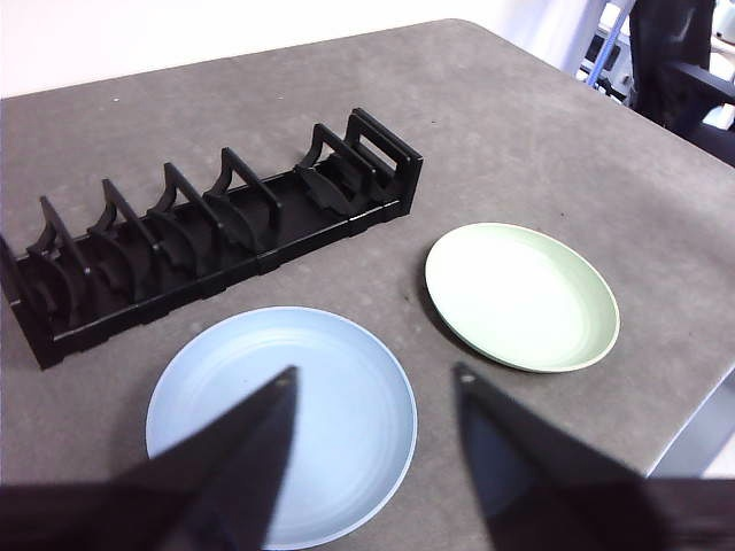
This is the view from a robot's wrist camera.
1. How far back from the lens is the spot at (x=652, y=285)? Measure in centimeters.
Approx. 60 cm.
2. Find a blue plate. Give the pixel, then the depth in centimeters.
(x=327, y=418), 42 cm
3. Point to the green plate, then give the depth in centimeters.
(x=524, y=294), 56 cm
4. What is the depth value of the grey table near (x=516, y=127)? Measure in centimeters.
Approx. 81 cm.
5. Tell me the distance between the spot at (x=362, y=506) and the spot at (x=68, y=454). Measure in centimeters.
Approx. 21 cm.
